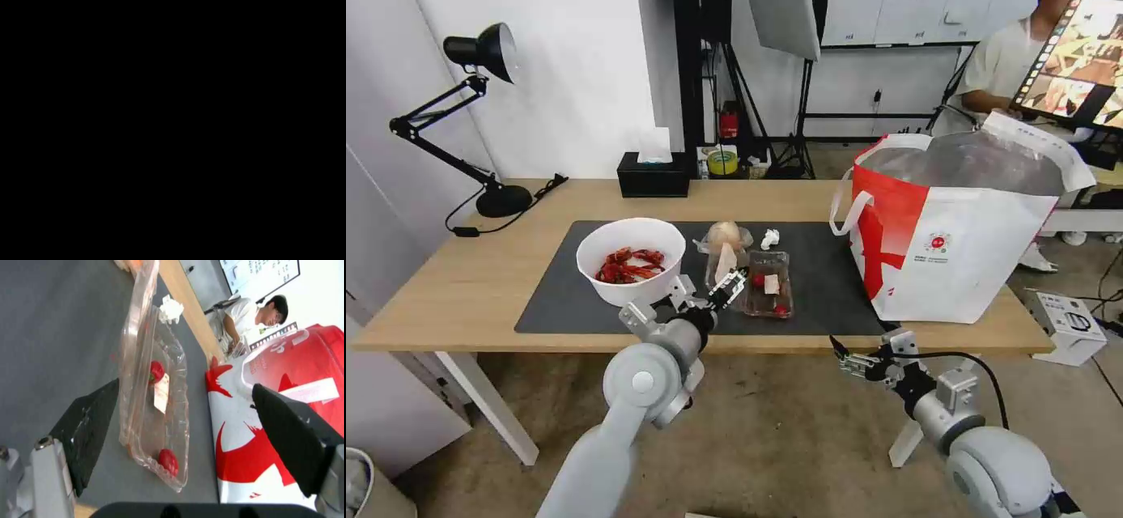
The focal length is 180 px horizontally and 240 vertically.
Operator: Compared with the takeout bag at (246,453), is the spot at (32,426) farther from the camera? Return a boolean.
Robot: False
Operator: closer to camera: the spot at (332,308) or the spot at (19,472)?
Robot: The spot at (19,472).
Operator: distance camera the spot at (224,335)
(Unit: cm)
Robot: 199.9 cm.
